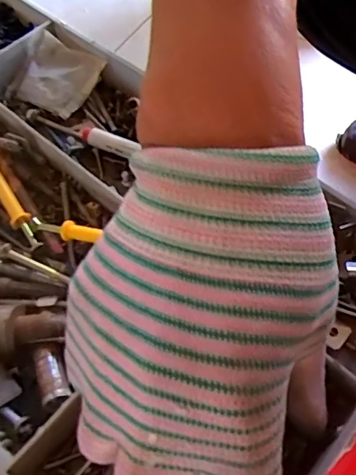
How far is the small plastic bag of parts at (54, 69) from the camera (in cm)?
35.5
